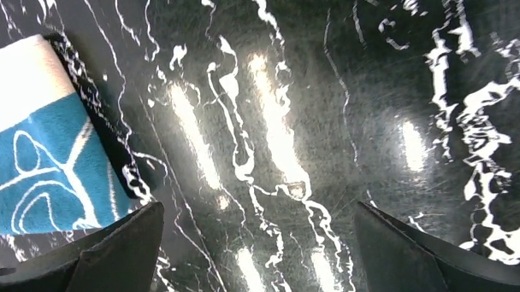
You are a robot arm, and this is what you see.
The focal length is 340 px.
How far to the side of the end effector does the towel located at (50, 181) lie (centimetres)? No need to be exact.
21 to the left
